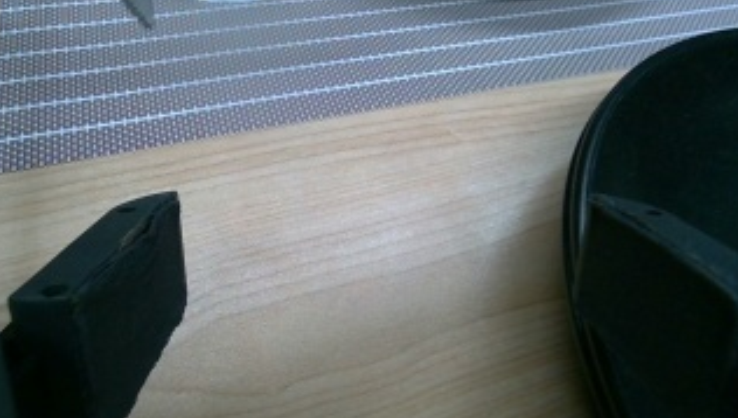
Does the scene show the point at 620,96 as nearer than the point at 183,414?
No

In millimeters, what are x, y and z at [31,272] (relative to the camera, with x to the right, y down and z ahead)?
(-89, 17, 128)

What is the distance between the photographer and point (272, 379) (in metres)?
0.126

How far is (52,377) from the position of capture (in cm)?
6.3

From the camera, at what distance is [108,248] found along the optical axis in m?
0.073

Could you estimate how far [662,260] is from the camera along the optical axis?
7.8cm

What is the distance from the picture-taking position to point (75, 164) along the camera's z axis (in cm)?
14.8

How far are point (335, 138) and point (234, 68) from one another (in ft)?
0.153

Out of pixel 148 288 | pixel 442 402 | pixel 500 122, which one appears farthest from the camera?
pixel 500 122

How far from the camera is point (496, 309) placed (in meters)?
0.146

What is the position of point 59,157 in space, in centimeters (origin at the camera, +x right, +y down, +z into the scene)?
(-9.5, -1.6, 14.8)

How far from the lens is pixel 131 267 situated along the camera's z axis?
7.4cm

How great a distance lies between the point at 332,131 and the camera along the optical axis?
0.170 metres

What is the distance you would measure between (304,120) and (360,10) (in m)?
0.064

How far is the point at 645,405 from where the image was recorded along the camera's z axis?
4.04 inches

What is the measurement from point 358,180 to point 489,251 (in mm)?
45

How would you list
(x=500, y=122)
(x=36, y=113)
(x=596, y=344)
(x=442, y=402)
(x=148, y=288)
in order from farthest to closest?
(x=500, y=122), (x=36, y=113), (x=442, y=402), (x=596, y=344), (x=148, y=288)

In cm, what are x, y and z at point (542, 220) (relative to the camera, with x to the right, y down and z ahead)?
(5.5, 0.4, 16.4)

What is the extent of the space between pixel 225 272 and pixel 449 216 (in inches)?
2.74

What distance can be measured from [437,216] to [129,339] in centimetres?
10.4

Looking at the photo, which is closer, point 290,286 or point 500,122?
point 290,286

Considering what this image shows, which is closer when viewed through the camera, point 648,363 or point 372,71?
point 648,363

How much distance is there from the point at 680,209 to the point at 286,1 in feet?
0.515
